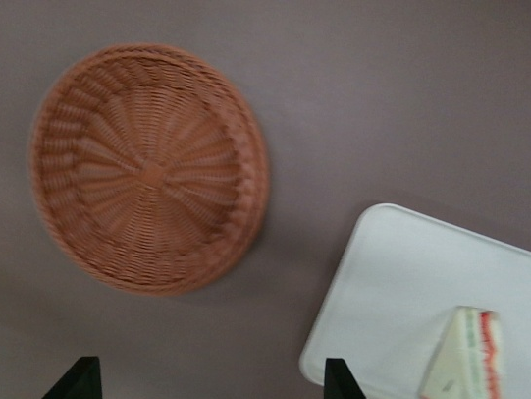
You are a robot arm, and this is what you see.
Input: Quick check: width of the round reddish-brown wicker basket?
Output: 28.7 centimetres
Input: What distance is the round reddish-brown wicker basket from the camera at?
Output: 48.2 centimetres
